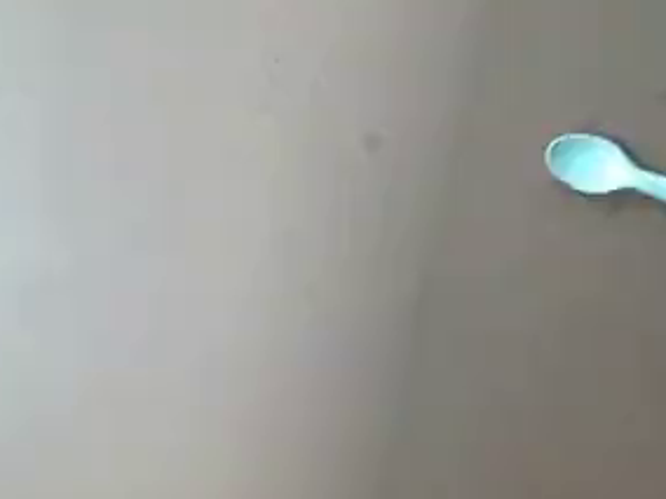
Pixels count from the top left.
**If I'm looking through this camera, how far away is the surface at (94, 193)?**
Approximately 601 millimetres.

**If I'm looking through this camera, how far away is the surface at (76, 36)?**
Approximately 590 millimetres.

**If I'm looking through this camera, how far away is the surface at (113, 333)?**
Approximately 611 millimetres.

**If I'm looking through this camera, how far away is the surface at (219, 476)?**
Approximately 615 millimetres.

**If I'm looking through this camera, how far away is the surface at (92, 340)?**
Approximately 613 millimetres.

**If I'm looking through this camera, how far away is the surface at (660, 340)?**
Approximately 568 millimetres.

